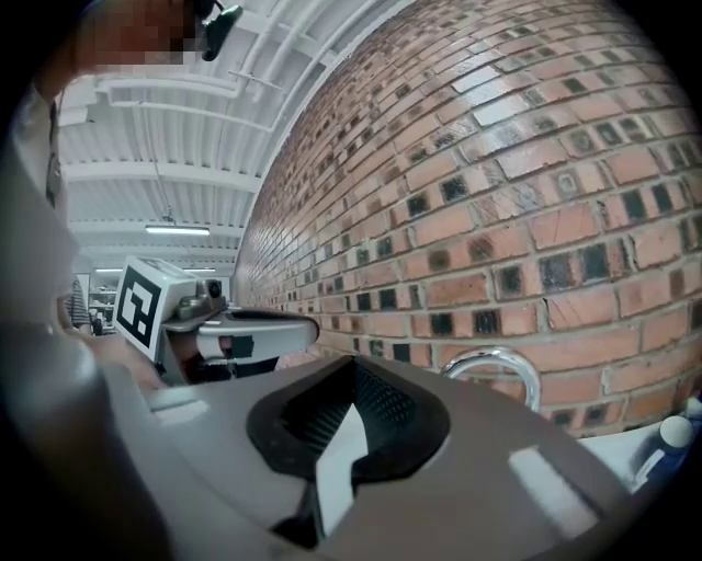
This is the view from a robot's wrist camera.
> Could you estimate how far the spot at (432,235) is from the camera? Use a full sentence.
From the lens, the spot at (432,235) is about 294 mm away.
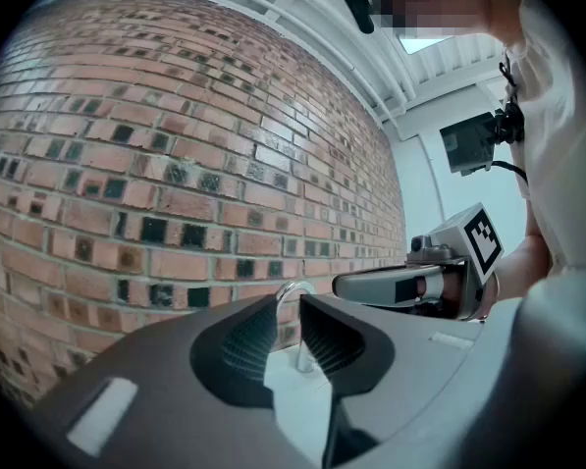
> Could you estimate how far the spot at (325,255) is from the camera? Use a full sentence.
From the lens, the spot at (325,255) is about 492 mm away.
